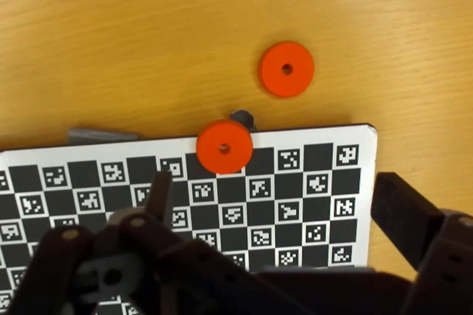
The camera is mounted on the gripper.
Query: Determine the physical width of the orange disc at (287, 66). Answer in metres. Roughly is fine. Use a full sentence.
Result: The estimated width of the orange disc at (287, 66) is 0.04 m.
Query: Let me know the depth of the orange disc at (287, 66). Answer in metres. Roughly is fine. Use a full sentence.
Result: The orange disc at (287, 66) has a depth from the camera of 0.26 m.
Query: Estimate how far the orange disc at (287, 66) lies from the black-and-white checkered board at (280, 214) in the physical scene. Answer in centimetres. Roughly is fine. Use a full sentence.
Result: Measured point to point, the black-and-white checkered board at (280, 214) and the orange disc at (287, 66) are 11 cm apart.
